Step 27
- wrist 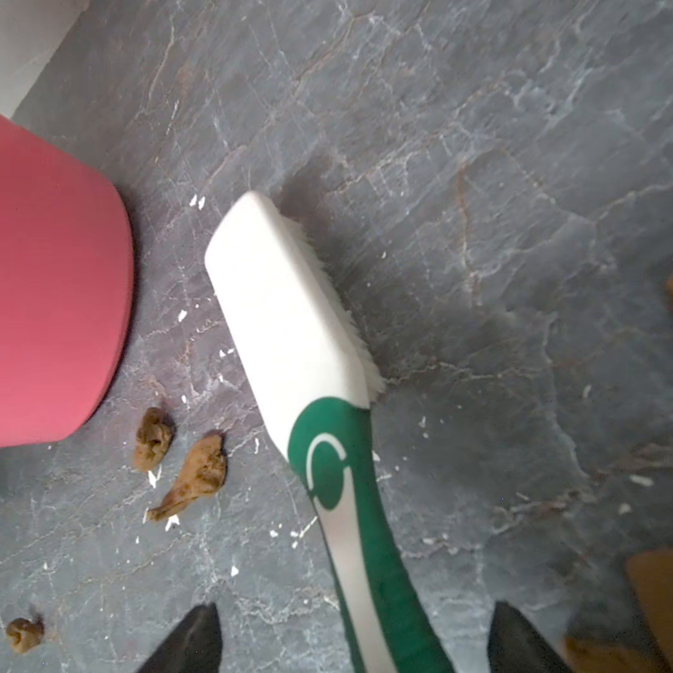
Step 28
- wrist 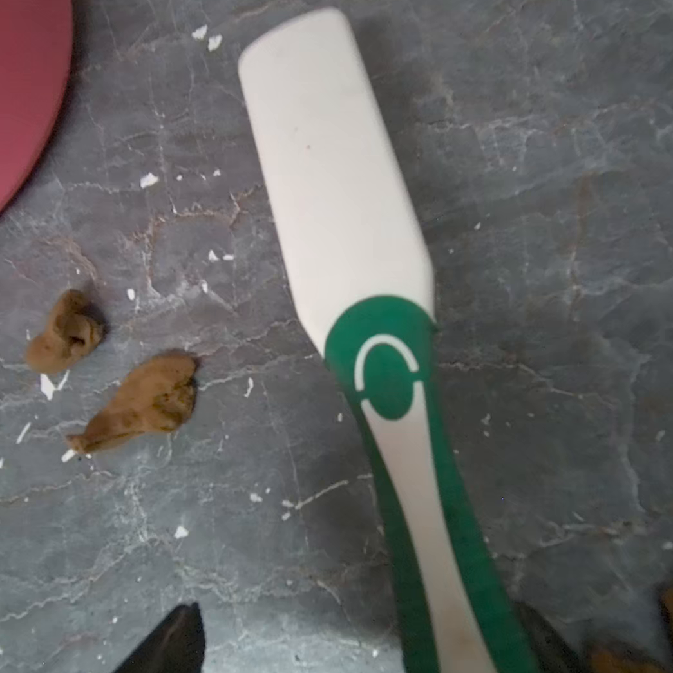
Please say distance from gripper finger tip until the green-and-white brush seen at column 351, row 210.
9.3 cm
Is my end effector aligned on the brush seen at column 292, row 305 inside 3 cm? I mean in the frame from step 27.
no
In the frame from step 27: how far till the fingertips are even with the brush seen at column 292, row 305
6.2 cm
